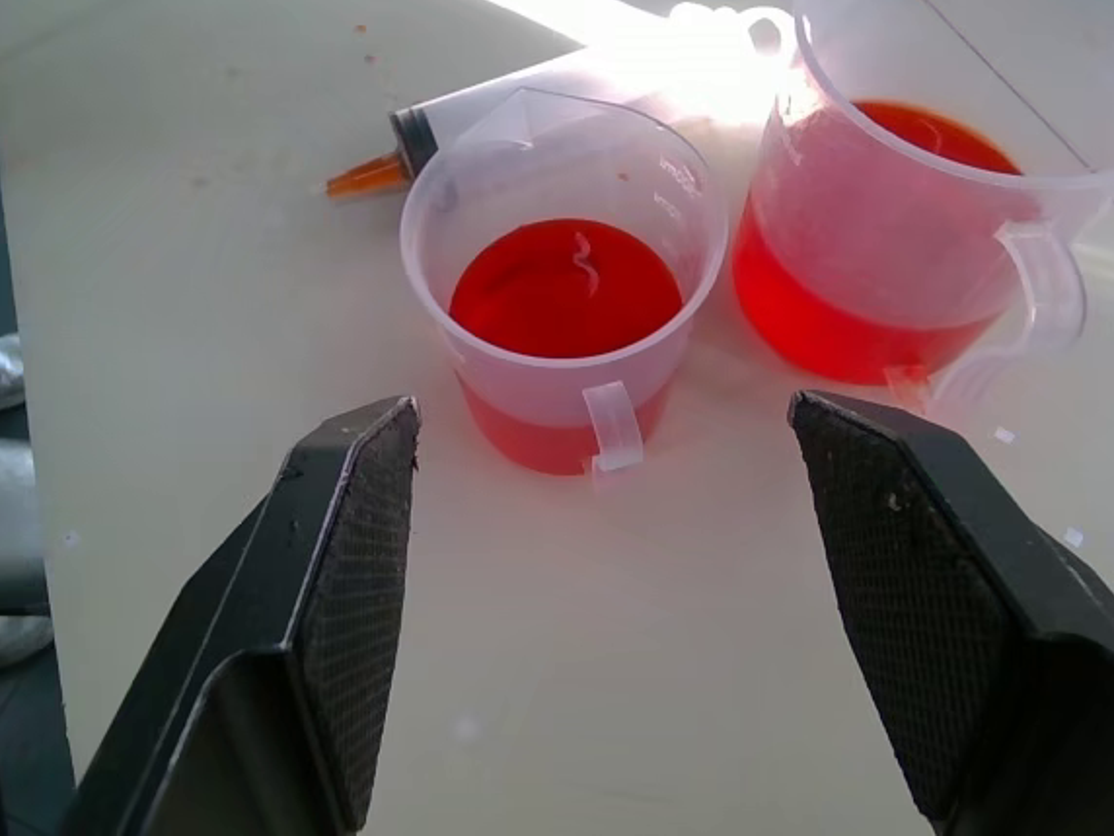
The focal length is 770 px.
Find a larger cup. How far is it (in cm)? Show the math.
Location: (546, 154)
Endpoints: (483, 432), (615, 105)
Span in pixels = √((615 - 483)² + (432 - 105)²) = 353 px
True span ≈ 10.1 cm
Distance = focal length · true span / span in pixels = 770 · 10.1 / 353 = 22.0 cm
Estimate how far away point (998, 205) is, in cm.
16.9
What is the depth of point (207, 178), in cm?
29.4
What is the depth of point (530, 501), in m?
0.234
